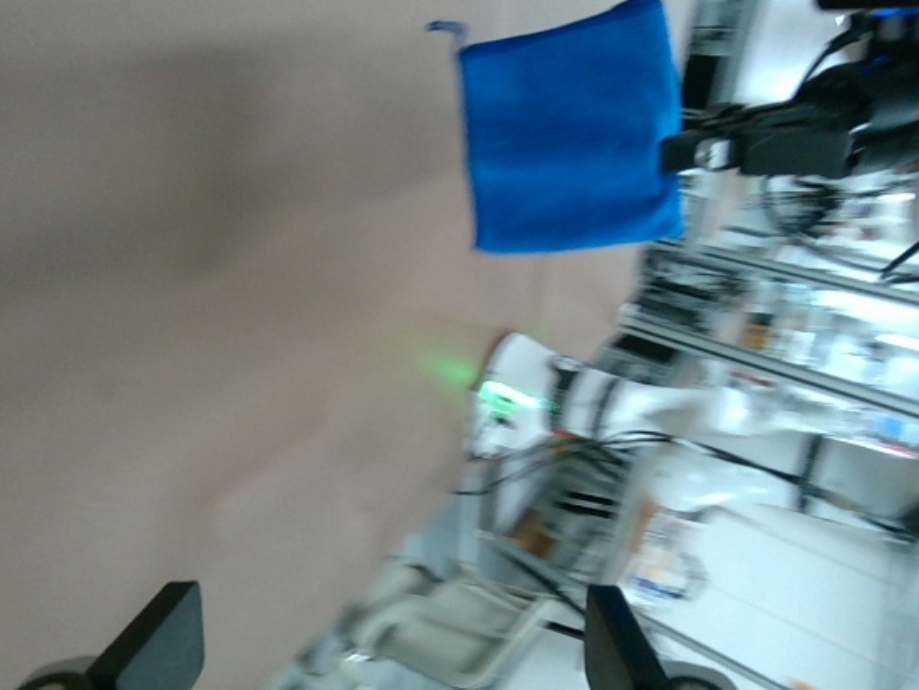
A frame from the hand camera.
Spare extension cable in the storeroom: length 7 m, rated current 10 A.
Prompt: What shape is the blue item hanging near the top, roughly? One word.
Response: Square

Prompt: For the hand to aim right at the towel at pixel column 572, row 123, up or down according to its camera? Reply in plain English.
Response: That's a move up.

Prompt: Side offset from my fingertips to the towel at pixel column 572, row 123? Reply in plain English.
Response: Close to 0.103 m right.

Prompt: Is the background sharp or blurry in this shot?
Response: The background is blurry, as if from motion or missed focus.

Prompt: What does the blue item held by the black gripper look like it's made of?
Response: Soft fabric

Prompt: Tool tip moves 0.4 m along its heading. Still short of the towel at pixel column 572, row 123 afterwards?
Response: no

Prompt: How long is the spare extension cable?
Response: The spare extension cable is 7 m long.

